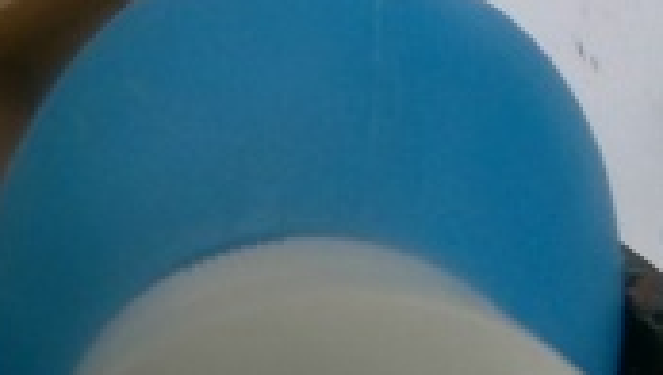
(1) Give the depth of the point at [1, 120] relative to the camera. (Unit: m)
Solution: Approx. 0.380 meters
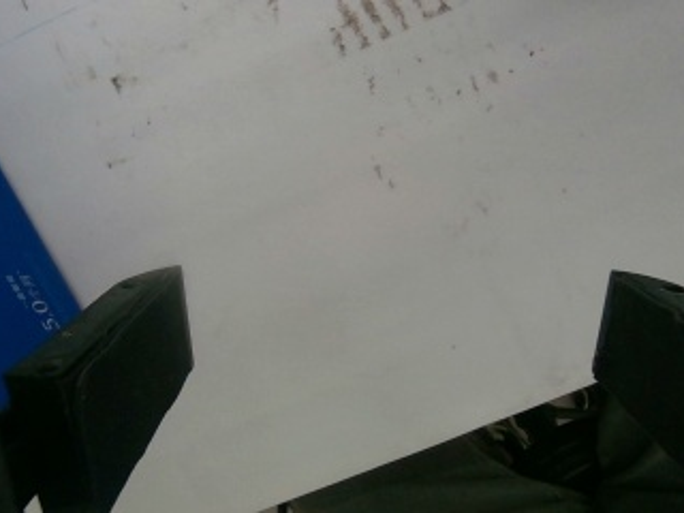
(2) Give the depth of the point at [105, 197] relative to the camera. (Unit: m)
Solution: Approx. 0.253 meters
